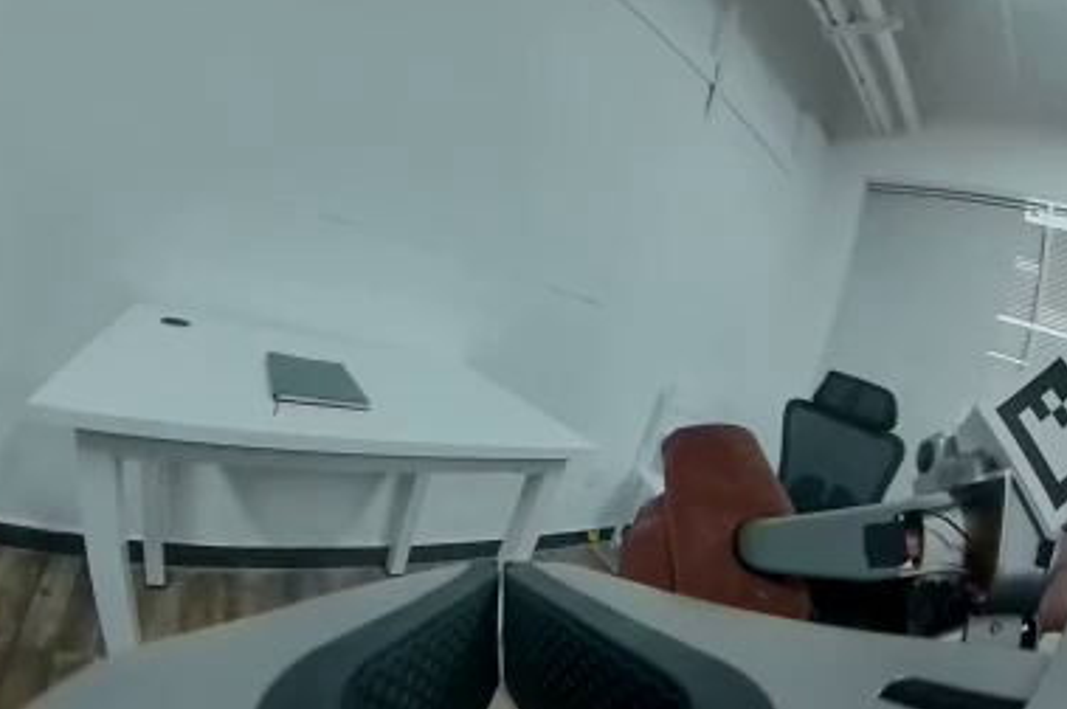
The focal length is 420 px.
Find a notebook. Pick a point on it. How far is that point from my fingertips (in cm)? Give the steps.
Where the fingertips would meet: pixel (533, 563), depth ≈ 11.0 cm
Notebook: pixel (322, 386), depth ≈ 73.2 cm
Forward = object depth − fingertip depth = 73.2 − 11.0 = 62.2 cm
Right of the fingertips ≈ -33.6 cm
Down from the fingertips ≈ -2.0 cm
Total distance = √(forward² + right² + down²) = √(62.2² + (-33.6)² + (-2.0)²) = 70.7 cm
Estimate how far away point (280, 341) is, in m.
0.957
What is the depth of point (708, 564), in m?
0.186
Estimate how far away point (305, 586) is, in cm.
122.3
